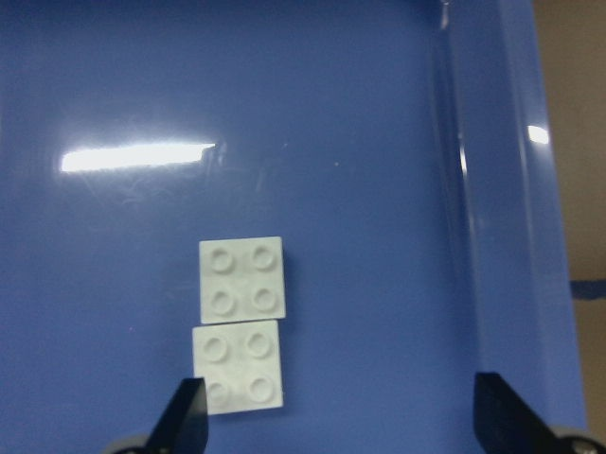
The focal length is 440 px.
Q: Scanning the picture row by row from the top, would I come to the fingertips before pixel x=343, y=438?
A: yes
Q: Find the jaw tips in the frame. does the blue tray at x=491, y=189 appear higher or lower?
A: higher
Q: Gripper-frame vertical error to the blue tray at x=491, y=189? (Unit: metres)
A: up by 0.070 metres
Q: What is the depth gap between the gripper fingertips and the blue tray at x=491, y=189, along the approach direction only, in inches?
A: approximately 1.5 inches
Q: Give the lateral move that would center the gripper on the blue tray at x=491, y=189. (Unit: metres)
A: right by 0.069 metres
